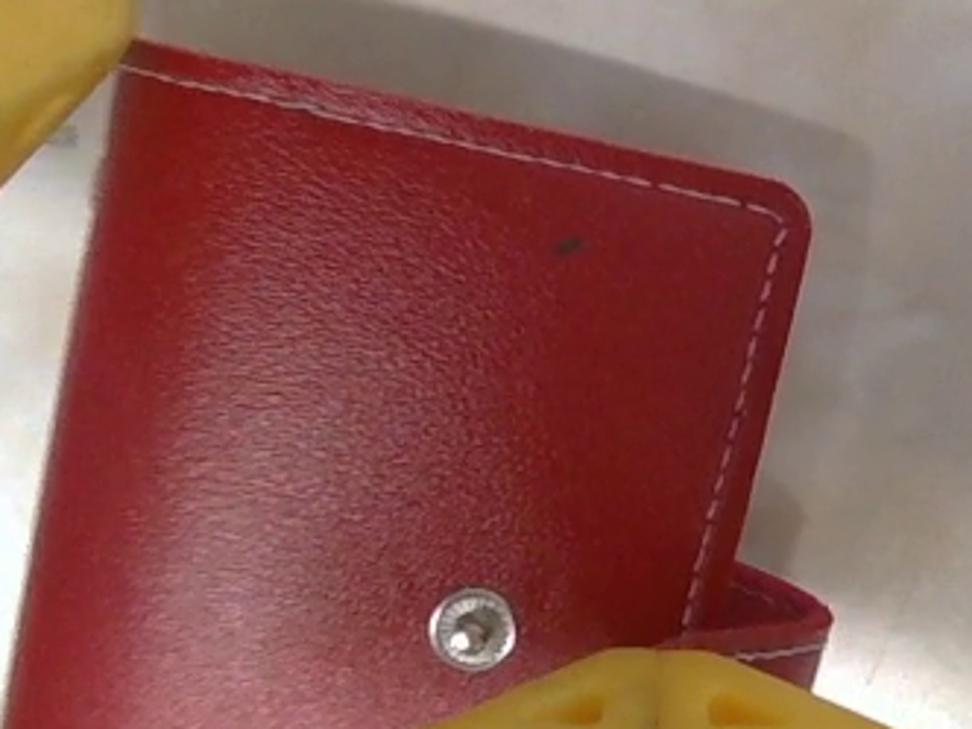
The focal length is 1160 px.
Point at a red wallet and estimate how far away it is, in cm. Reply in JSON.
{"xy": [423, 379], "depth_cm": 11.6}
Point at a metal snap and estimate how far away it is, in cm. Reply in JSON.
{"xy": [472, 622], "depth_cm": 11.7}
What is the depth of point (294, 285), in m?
0.117
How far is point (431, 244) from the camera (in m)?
0.115
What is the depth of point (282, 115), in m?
0.117
